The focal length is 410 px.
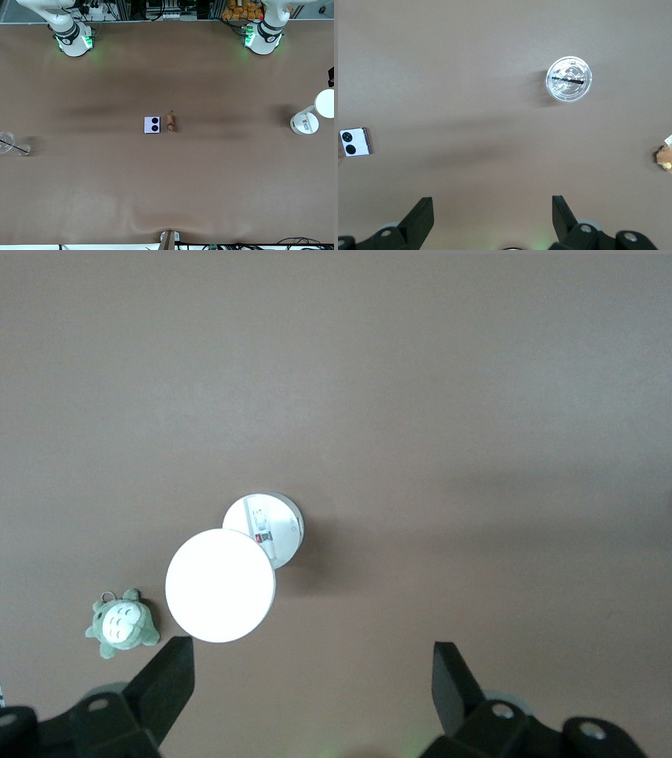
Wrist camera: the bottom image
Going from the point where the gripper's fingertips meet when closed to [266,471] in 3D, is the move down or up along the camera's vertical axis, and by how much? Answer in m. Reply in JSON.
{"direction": "up", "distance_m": 0.121}

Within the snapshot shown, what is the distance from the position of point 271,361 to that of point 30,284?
0.376m

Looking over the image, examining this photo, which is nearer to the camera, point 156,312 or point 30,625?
point 156,312

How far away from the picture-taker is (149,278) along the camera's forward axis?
58.5cm

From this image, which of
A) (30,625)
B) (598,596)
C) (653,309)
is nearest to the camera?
(653,309)

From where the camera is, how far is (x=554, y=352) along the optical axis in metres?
0.560

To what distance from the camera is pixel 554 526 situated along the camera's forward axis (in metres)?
0.603

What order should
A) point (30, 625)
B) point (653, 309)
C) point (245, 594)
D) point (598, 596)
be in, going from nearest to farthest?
point (245, 594)
point (653, 309)
point (598, 596)
point (30, 625)

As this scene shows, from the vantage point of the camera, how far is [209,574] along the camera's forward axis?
1.397 ft

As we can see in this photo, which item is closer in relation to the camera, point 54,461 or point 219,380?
point 219,380

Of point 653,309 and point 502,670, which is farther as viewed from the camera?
point 502,670

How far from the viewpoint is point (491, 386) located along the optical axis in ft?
1.885

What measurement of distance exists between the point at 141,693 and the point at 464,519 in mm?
555

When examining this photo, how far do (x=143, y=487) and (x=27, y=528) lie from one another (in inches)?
8.69

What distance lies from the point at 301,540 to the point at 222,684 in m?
0.301

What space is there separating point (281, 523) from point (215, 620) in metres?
0.209

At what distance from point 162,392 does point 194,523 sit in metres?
0.204

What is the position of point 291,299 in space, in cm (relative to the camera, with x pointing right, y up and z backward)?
(-6.8, 30.0, -57.5)

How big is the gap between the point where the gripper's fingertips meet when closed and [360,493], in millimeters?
463

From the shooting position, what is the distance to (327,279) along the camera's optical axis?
22.29 inches

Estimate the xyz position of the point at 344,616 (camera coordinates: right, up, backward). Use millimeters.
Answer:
(9, -171, -655)

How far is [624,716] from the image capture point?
646 millimetres

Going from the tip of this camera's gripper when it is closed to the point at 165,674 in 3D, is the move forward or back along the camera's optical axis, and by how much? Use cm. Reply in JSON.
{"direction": "back", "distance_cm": 3.8}

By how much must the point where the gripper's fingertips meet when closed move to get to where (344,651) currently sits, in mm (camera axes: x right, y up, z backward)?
(20, -169, -502)

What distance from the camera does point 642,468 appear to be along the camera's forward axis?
578 millimetres

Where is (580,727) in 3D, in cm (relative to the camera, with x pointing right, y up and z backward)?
(5.8, -5.2, -9.7)

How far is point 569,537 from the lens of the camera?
0.604m
